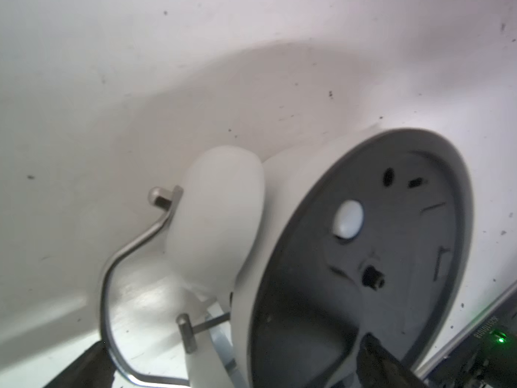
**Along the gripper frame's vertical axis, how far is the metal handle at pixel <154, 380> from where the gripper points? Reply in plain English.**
The up/down offset of the metal handle at pixel <154, 380> from the tool axis, in the gripper's frame, is 4.0cm down.

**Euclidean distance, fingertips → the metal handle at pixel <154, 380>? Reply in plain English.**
Distance from the claw tips to the metal handle at pixel <154, 380> is estimated at 5.9cm.

